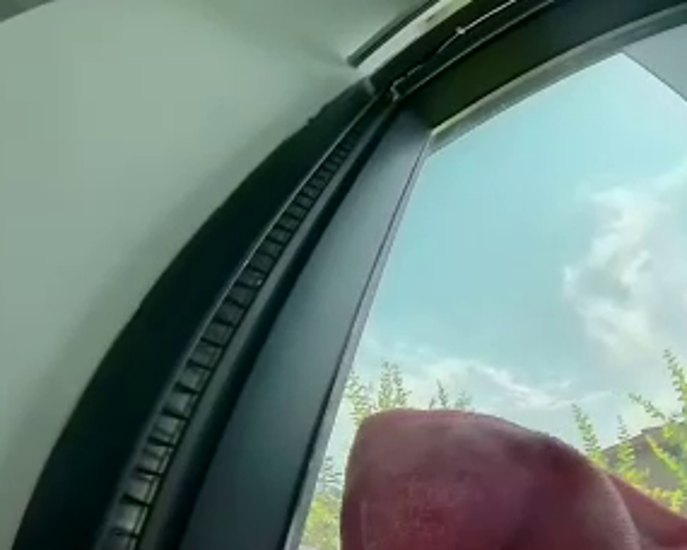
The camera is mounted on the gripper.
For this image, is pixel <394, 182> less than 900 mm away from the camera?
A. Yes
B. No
A
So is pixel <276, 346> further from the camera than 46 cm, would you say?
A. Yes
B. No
B
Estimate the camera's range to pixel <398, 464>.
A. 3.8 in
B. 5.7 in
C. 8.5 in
A
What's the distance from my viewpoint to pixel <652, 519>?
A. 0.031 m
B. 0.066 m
B
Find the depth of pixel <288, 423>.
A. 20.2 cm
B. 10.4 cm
A
